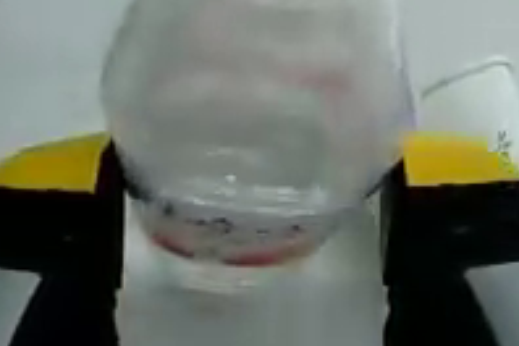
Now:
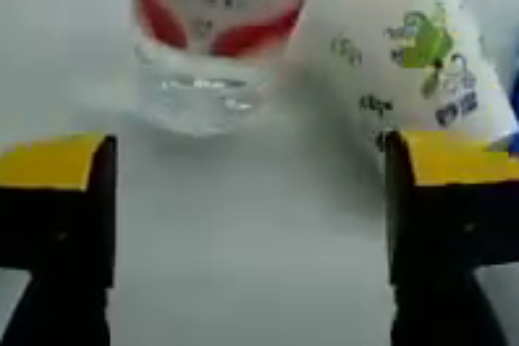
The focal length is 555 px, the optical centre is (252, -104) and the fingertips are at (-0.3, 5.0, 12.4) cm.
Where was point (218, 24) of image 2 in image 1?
[225, 251]
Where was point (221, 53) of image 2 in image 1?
[236, 264]
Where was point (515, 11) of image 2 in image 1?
out of view
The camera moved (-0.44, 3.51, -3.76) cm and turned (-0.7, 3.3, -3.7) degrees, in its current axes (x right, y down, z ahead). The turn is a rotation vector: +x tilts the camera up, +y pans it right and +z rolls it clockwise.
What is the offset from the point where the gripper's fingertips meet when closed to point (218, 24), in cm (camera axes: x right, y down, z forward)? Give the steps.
Match in image 1: (225, 251)
Lens distortion: too large to triangulate
Estimated depth ≈ 14.1 cm
Right of the camera = (x - centre x) × depth / focal length = (218 - 252) × 14.1 / 555 = -0.9 cm
Down from the camera = (y - centre y) × depth / focal length = (24 - (-104)) × 14.1 / 555 = 3.3 cm
Offset = (right, down, depth) - fingertips = (-0.9, 3.3, 14.1) - (-0.3, 5.0, 12.4) = (-0.6, -1.7, 1.7) cm
Between the fingers? no
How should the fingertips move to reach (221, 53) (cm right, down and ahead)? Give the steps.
Match in image 1: (236, 264)
Lens distortion: too large to triangulate
Estimated depth ≈ 15.0 cm
Right of the camera ≈ -0.9 cm
Down from the camera ≈ 4.4 cm
Offset = (right, down, depth) - fingertips = (-0.9, 4.4, 15.0) - (-0.3, 5.0, 12.4) = (-0.6, -0.6, 2.6) cm
Between the fingers? no
